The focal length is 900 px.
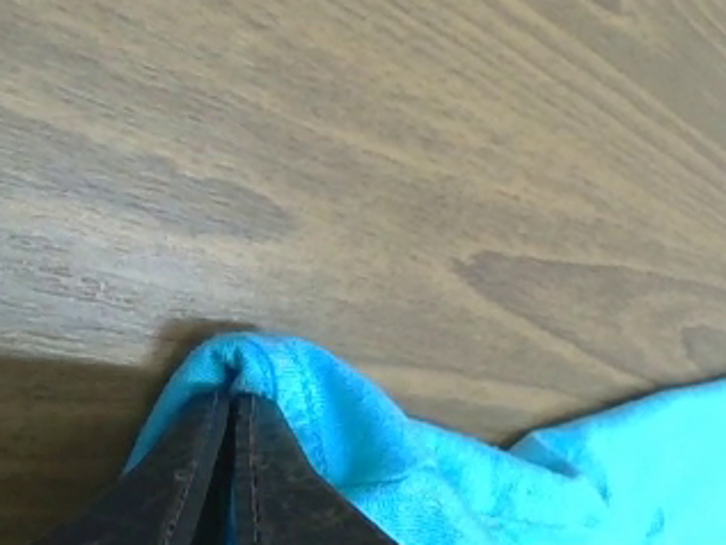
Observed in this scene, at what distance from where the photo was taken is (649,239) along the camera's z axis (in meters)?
0.26

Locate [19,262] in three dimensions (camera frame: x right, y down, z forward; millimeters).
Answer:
(-48, -1, 121)

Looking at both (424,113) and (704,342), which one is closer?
(424,113)

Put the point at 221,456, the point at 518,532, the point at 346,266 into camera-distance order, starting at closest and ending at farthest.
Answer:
the point at 221,456
the point at 346,266
the point at 518,532

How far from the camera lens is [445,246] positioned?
19.2 centimetres

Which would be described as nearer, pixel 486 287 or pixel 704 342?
pixel 486 287

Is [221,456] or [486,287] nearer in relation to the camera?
[221,456]

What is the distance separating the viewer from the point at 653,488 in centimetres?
26.5

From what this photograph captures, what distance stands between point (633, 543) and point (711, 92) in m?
0.13

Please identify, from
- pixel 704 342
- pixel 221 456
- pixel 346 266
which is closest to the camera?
pixel 221 456

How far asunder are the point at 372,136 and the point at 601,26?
0.271 ft

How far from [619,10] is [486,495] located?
0.12 meters

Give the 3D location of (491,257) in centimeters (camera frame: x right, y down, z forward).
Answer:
(2.8, -0.3, 20.5)

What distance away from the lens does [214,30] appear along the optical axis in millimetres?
140

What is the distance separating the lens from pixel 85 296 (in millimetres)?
130

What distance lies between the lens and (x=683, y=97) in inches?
10.28

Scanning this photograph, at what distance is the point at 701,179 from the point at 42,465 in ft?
0.71

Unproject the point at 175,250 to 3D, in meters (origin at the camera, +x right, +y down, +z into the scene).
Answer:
(-0.030, -0.003, 0.141)

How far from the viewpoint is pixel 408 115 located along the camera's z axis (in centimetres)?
17.6

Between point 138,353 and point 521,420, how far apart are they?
11.8 centimetres

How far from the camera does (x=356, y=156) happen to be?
0.17 metres

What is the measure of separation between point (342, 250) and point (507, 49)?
0.06 m

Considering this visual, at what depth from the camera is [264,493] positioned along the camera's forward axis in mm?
96
